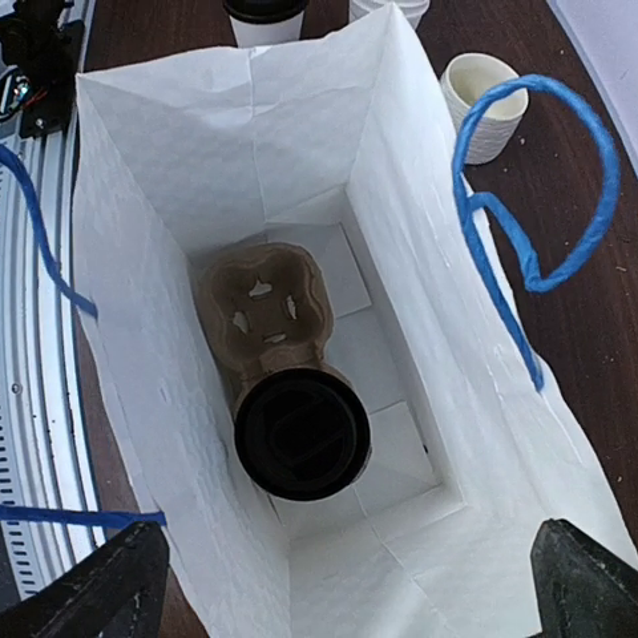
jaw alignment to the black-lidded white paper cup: Left by 83 mm, then up by 199 mm
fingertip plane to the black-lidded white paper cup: 391 mm
